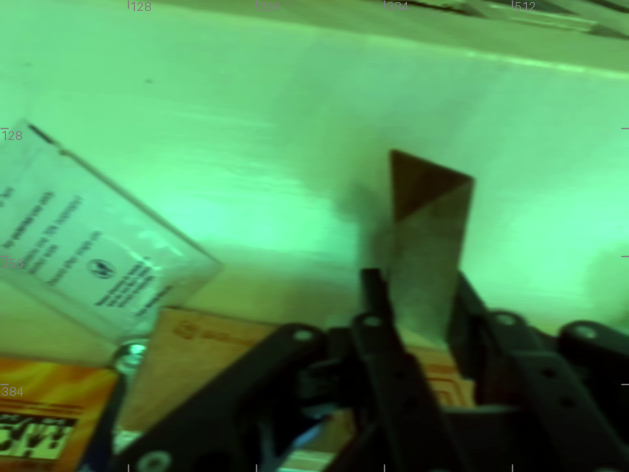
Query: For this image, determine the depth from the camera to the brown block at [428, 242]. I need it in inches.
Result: The depth is 5.2 inches.
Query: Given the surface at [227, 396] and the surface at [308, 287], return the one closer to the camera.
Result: Looks like the surface at [227, 396].
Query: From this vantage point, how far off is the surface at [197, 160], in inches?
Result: I'd estimate 6.0 inches.
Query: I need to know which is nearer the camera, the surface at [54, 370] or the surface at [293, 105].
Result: Should be the surface at [293, 105].
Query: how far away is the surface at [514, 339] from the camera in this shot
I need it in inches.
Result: About 4.6 inches.
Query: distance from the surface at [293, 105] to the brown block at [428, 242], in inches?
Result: About 2.2 inches.
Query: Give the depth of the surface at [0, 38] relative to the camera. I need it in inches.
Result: Estimated at 5.3 inches.
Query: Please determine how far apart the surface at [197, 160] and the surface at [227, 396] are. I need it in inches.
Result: Straight line: 3.2 inches.
